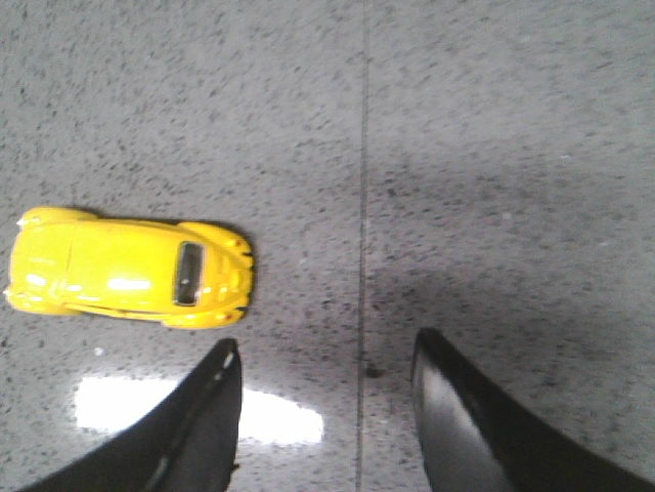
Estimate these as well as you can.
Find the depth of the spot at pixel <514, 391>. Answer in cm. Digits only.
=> 22
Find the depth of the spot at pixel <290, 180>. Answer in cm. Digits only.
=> 24
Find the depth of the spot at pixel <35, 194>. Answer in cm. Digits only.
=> 25
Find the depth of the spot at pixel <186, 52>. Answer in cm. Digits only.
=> 26
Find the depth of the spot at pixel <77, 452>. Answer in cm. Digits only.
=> 23
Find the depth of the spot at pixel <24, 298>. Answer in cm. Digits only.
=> 22
